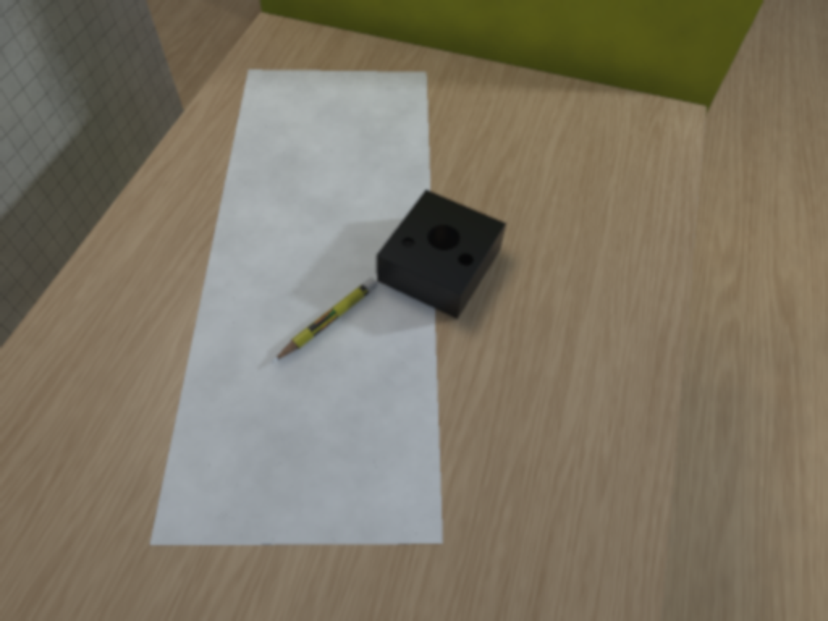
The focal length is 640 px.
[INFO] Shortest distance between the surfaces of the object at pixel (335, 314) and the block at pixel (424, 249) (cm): 0.6cm
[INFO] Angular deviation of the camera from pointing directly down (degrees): 33 degrees
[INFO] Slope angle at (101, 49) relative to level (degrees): 90 degrees
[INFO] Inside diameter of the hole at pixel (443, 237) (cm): 3.6cm
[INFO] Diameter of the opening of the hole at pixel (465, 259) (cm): 1.7cm
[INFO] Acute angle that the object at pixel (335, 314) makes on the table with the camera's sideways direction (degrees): 46 degrees
